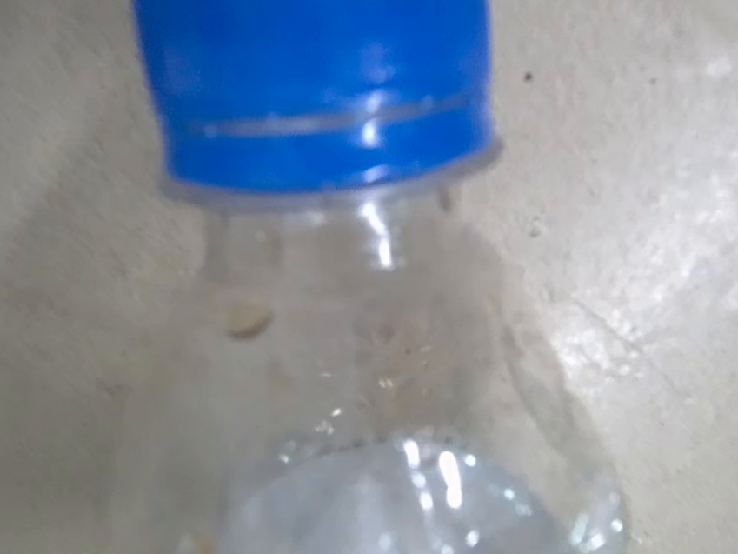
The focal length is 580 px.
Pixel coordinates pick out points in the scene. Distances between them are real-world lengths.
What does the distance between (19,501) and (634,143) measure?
12.5 centimetres

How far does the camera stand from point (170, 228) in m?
0.095

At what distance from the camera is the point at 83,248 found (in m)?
0.097

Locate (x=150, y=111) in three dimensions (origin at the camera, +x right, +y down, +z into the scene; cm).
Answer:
(-3.1, -2.2, 9.0)

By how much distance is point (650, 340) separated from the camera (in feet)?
0.317

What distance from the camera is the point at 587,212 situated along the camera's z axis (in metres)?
0.091

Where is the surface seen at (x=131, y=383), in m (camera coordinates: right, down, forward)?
(-0.042, 0.018, 0.104)

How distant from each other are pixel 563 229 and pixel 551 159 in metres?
0.010

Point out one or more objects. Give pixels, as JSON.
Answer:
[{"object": "blue cap", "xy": [311, 28]}]

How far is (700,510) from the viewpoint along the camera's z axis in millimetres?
106

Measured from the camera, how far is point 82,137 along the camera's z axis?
9.2cm

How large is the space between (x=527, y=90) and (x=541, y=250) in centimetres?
2.2

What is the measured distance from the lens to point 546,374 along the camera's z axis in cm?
9.9

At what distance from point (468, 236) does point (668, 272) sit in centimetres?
3.3

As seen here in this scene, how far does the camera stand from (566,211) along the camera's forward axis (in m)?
0.091
